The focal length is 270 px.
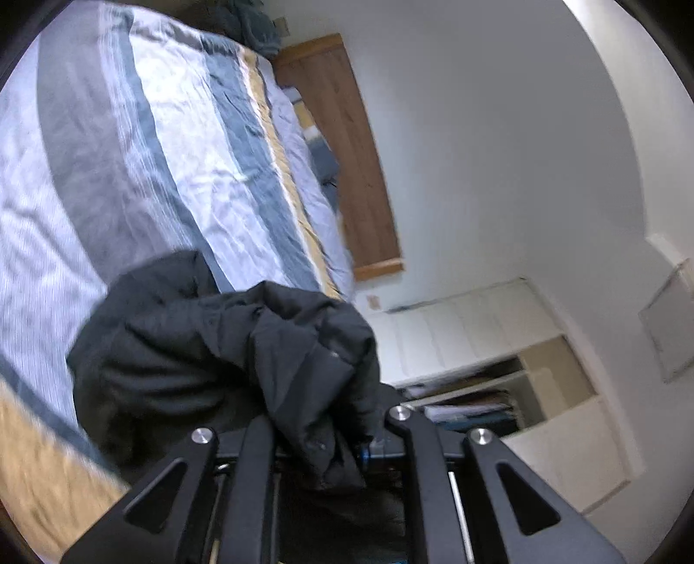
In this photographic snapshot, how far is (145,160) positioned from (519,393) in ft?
8.099

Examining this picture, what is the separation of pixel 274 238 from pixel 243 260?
267 mm

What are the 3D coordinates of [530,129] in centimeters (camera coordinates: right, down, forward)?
(133.9, -117.2, 128.0)

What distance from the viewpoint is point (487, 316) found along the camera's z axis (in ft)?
7.018

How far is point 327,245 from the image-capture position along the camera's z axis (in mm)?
1575

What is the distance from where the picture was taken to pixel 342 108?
4.518 ft

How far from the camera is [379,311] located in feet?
8.285

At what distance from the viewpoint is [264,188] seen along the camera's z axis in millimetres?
879

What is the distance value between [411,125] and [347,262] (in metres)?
1.060

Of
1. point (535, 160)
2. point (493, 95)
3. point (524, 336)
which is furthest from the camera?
point (524, 336)

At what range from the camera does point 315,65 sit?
1.174 meters

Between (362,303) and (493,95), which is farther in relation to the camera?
(362,303)

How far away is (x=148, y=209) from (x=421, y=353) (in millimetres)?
2067

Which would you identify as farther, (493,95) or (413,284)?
(413,284)

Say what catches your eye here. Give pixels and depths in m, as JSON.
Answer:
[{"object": "wooden headboard", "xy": [342, 143], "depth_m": 1.527}, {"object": "striped bedspread", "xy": [142, 143], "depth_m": 0.318}, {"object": "white wall", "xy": [499, 130], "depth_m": 1.441}]

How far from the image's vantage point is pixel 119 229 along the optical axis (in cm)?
28.2

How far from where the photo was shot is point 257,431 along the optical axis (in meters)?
0.068

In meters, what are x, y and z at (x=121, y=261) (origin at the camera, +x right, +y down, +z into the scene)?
(-0.322, -0.047, 0.285)
